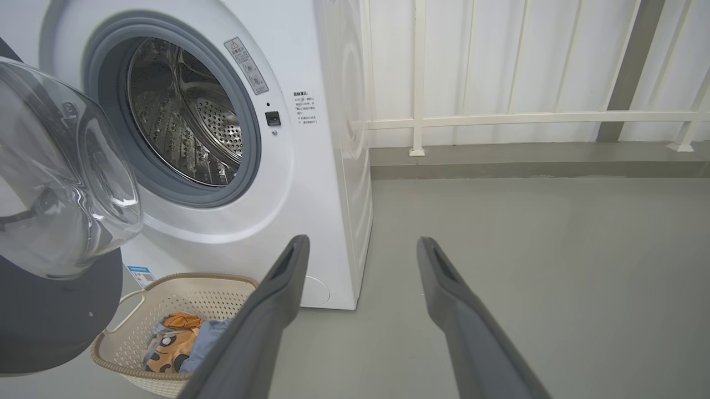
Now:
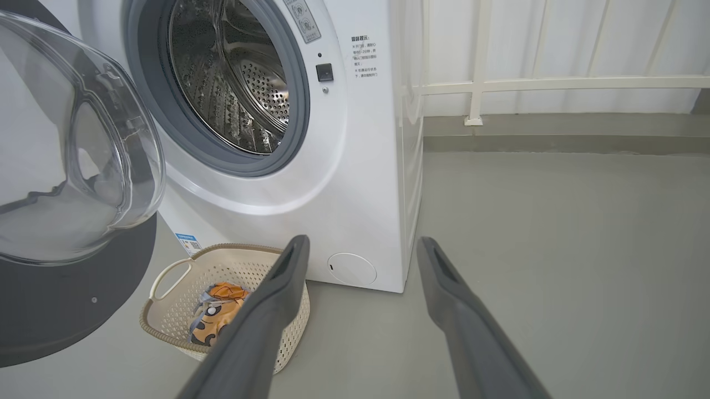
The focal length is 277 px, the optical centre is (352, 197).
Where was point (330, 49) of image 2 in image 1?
[276, 100]
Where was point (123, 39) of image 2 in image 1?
[85, 82]
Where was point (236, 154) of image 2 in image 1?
[192, 187]
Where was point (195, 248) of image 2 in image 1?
[148, 280]
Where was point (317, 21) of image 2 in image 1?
[265, 77]
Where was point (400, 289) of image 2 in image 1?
[353, 306]
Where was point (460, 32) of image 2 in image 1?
[401, 75]
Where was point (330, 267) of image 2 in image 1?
hidden
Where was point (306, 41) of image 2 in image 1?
[256, 93]
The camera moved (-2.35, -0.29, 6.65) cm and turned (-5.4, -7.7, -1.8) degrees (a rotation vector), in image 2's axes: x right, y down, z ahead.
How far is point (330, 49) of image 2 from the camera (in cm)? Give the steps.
Same point in image 1: (276, 100)
Lens distortion: small
With the camera's turn undone = (276, 100) rotated by (5.4, 7.7, 1.8) degrees = (316, 71)
Parallax in y = 71 - 49 = 22 px
Pixels from centre = 71 - 197 = -126 px
Depth = (focal length * move down - pixels from centre * move ahead) / parallax = (277 * (-0.29) - (-126) * 6.65) / 22 = (-80.33 - (-837.9)) / 22 = 757.57 / 22 = 34.4 cm
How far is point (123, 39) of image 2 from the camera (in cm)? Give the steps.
Same point in image 1: (85, 82)
Lens distortion: too large to triangulate
Estimated depth ≈ 42.3 cm
